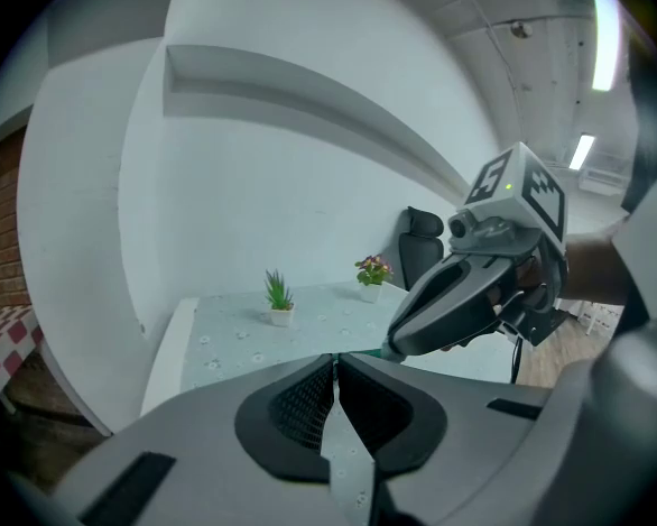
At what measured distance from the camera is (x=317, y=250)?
2.247 ft

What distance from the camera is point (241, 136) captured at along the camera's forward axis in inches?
17.29

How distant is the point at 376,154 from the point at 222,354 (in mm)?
932

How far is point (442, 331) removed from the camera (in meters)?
0.096

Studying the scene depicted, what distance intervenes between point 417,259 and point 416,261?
0.052ft

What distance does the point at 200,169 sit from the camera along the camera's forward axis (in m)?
0.407

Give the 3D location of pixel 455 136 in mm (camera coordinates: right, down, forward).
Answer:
(843, -867, 818)

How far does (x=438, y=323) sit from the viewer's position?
0.314 feet

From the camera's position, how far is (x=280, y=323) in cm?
37.5

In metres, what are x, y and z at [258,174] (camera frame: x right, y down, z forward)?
(-0.230, -0.291, 0.502)

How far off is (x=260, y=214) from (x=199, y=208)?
196mm

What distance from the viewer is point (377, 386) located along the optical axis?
0.199ft

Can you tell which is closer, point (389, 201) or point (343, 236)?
point (343, 236)

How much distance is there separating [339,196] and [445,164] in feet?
2.611

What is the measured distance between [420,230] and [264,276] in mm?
847

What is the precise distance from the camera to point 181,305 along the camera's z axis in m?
0.394

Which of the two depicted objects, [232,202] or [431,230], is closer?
[232,202]

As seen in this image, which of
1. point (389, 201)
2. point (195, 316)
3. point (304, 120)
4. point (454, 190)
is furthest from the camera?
point (454, 190)

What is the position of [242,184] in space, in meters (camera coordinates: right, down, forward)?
(-0.274, -0.252, 0.486)

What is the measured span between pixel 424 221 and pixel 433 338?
0.968m

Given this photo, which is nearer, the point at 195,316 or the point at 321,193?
the point at 195,316

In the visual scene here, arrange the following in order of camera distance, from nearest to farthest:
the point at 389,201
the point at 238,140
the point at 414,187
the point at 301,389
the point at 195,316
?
the point at 301,389 < the point at 195,316 < the point at 238,140 < the point at 389,201 < the point at 414,187

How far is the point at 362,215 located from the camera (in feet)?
2.500
